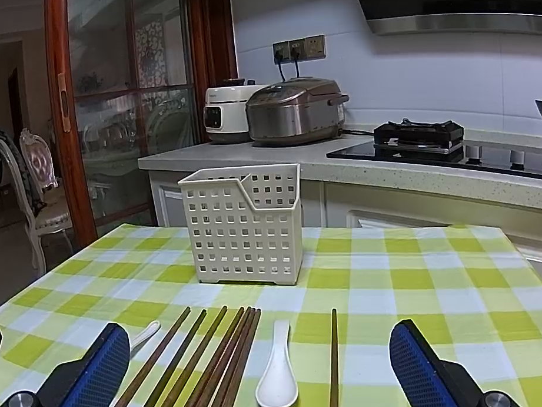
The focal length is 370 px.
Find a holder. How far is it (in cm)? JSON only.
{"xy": [241, 225], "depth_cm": 46.0}
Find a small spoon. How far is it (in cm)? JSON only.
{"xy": [147, 333], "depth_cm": 39.7}
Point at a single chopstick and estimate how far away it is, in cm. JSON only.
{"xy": [332, 402], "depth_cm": 27.8}
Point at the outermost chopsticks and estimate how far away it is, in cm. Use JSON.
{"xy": [228, 396], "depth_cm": 29.5}
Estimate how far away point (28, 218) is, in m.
2.065
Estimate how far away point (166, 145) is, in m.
1.587
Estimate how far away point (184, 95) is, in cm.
160.5
